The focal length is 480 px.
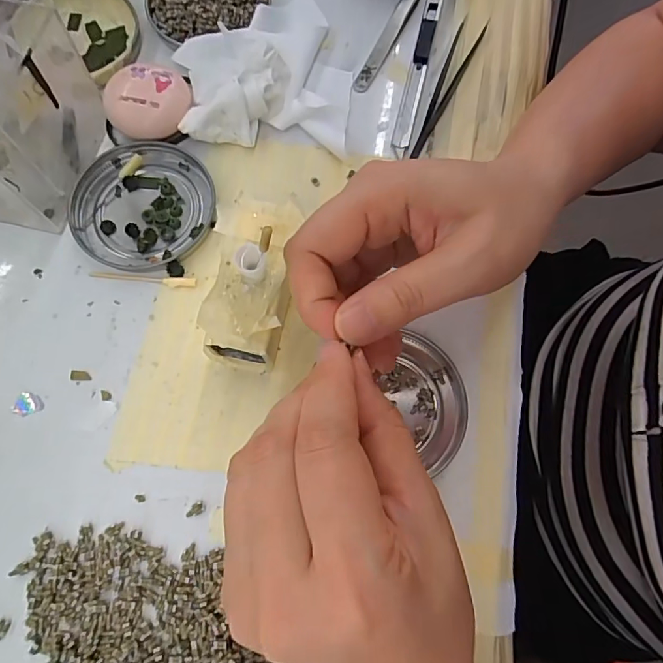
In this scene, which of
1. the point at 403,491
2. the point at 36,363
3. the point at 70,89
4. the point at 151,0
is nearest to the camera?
the point at 403,491

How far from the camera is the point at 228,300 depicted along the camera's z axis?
227mm

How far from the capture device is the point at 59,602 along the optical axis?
215 mm

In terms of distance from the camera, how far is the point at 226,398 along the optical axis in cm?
24.7

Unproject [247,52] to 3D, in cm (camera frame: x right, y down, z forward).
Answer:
(-5.0, -16.7, 28.5)

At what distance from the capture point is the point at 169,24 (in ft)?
0.994

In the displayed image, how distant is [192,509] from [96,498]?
47 mm

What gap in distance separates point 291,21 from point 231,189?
0.126 m

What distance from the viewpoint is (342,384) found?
14.7 centimetres

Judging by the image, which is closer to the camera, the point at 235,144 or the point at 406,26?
the point at 235,144

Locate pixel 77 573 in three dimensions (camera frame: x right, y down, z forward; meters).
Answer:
(-0.116, 0.111, 0.218)

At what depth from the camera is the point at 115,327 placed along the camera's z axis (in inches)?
10.10

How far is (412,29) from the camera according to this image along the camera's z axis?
31.4 centimetres

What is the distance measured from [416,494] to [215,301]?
0.127 metres

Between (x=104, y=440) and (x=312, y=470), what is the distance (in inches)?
6.16

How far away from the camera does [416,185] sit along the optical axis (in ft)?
0.569

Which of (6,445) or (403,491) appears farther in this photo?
(6,445)

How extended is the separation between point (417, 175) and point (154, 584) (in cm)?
21.1

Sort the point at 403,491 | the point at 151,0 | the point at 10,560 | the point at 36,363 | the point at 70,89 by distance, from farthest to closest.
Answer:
1. the point at 151,0
2. the point at 70,89
3. the point at 36,363
4. the point at 10,560
5. the point at 403,491

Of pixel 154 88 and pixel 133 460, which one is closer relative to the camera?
pixel 133 460

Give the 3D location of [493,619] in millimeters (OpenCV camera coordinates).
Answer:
(74, 132, 219)

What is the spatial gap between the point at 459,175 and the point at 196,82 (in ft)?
0.620

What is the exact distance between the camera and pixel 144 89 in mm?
271
